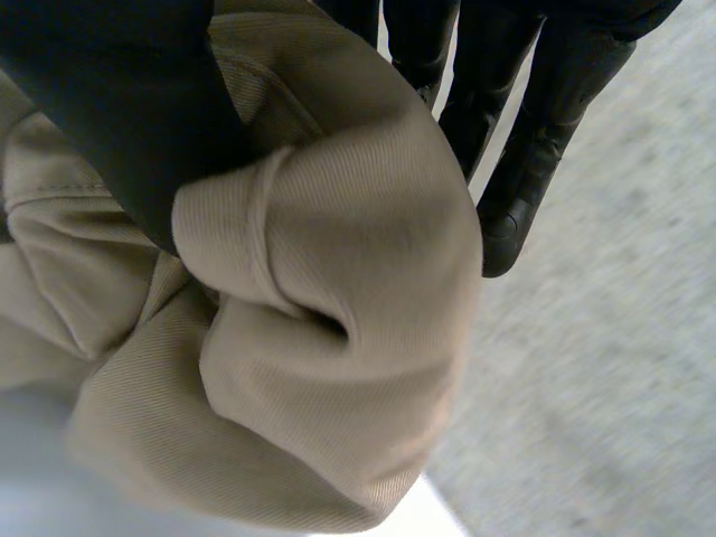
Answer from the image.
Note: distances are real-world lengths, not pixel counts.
Say how far point (x=681, y=284) is from point (x=520, y=421).
22.6 centimetres

Give me the depth of point (x=520, y=421).
49.8 centimetres

Depth reading at point (x=582, y=267)?
50.5 centimetres

Checking: how far is point (x=696, y=282) from my camera right now?
46.1 centimetres

distance camera point (x=681, y=284)
46.6 centimetres

what is distance of point (x=596, y=448) to the camera
46.6 centimetres

